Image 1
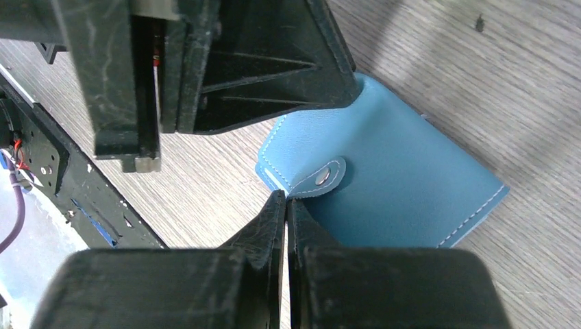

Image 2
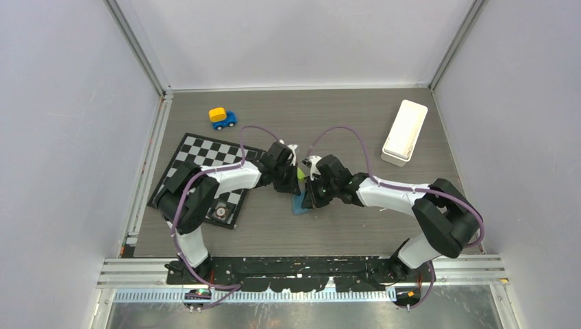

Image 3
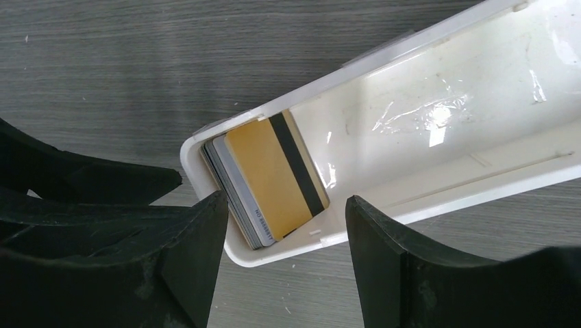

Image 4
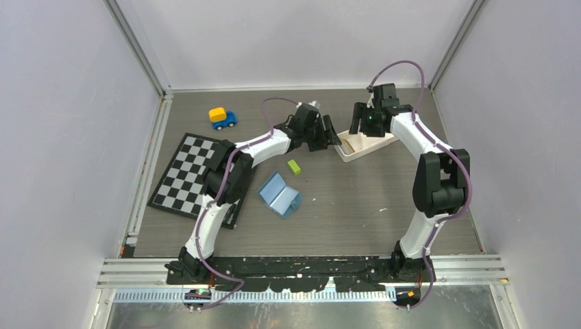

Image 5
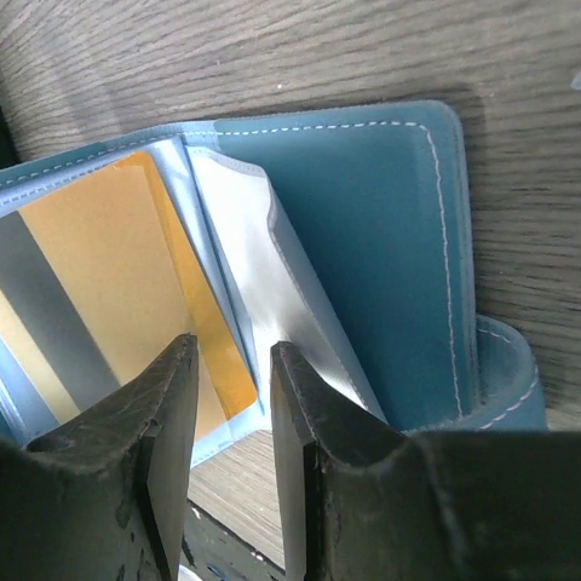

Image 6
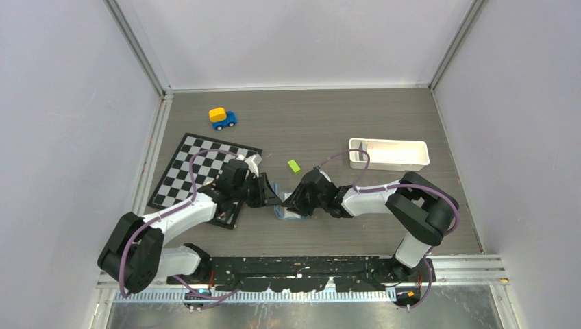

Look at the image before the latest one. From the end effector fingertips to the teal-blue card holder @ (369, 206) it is 2.5 inches.
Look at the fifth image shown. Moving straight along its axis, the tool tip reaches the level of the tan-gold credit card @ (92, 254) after 0.5 inches.
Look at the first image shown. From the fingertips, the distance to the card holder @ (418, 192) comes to 2.4 inches.
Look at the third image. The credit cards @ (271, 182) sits 2.8 inches from the gripper's fingertips.
